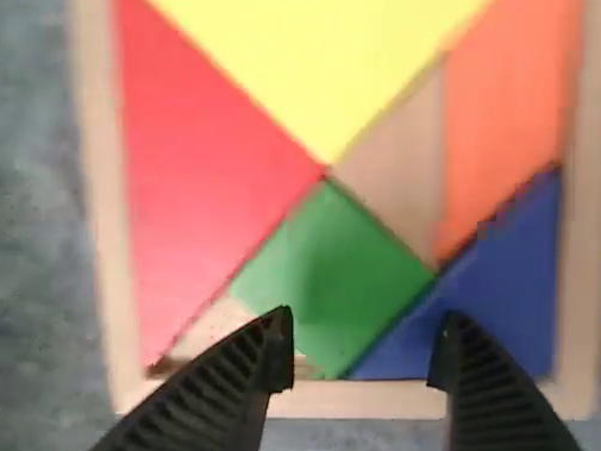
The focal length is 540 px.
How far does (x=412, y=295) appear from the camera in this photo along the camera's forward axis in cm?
13.6

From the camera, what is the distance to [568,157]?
12.0 centimetres

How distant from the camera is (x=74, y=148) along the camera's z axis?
0.15 m

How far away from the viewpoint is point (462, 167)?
0.13m

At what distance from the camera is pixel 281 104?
13.2 centimetres

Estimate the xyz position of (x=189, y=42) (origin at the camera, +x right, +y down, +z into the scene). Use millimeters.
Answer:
(-27, -44, 133)

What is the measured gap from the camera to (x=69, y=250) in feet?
0.52

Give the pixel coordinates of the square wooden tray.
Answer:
(89, 193)

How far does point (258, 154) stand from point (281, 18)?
32 millimetres

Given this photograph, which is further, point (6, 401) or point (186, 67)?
point (6, 401)

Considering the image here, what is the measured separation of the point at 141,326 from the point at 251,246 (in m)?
0.04

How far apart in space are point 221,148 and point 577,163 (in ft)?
0.27

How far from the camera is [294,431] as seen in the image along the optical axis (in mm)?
155

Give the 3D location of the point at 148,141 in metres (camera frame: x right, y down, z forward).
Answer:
(-0.039, -0.021, 0.139)

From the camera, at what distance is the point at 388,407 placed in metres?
0.14

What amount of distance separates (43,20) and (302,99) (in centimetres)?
7.3
